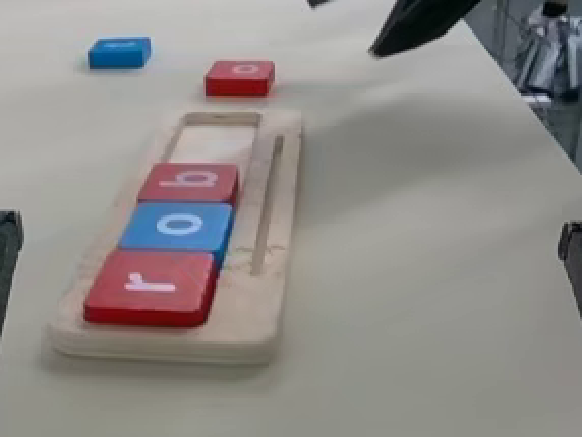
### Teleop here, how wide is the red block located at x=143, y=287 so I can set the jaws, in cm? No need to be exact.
3 cm

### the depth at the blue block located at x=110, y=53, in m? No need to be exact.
0.41 m

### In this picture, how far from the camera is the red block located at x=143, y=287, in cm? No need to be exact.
20 cm

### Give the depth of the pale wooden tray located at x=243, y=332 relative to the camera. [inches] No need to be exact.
8 in

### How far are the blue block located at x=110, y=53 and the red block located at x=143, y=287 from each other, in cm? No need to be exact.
23 cm

